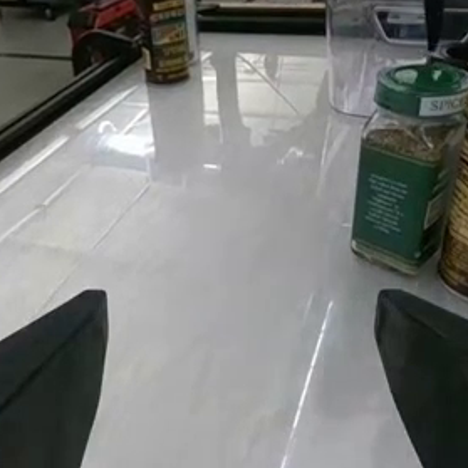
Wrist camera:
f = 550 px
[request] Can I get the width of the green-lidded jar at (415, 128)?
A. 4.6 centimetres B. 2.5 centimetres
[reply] A
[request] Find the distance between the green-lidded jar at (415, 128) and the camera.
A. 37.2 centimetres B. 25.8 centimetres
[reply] B
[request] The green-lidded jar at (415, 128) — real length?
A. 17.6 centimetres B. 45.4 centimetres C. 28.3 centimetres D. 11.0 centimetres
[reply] D
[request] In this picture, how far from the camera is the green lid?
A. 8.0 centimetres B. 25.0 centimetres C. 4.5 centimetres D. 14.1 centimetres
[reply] B
